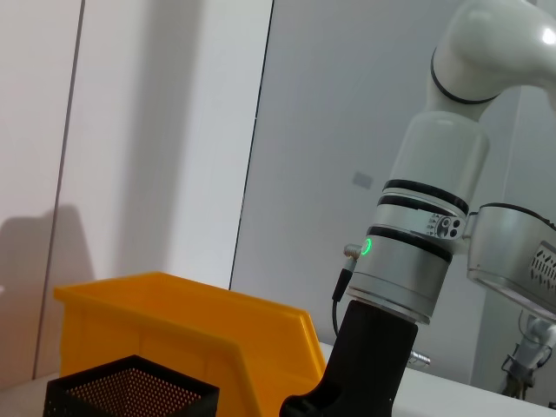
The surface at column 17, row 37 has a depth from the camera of 46.5 centimeters.
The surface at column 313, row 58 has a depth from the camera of 84.4 centimeters.
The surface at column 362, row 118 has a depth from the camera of 81.8 centimeters.
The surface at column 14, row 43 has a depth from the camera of 46.4 centimeters.
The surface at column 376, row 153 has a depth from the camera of 81.2 centimeters.
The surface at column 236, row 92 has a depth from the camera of 81.0 centimeters.
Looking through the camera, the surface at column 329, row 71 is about 83.5 centimeters away.
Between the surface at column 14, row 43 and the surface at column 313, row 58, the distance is 48.7 centimeters.
